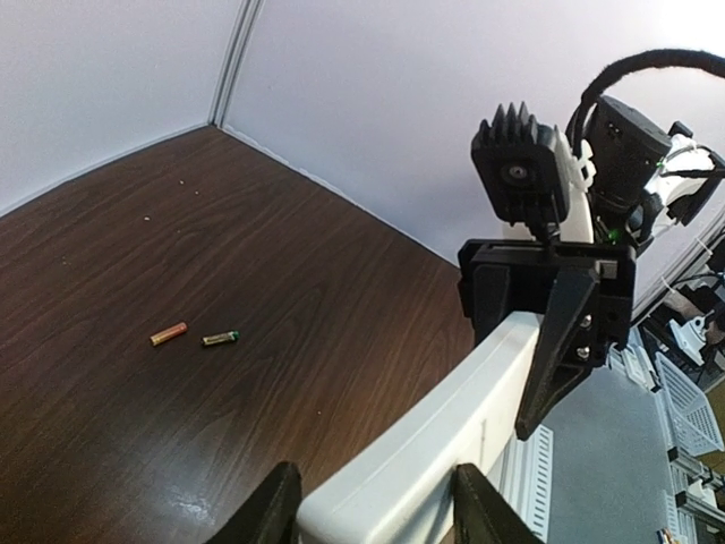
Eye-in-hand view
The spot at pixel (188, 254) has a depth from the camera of 46.4 cm.
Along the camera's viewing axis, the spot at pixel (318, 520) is 6.8 cm out.
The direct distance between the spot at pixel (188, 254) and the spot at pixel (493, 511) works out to 48.7 cm.
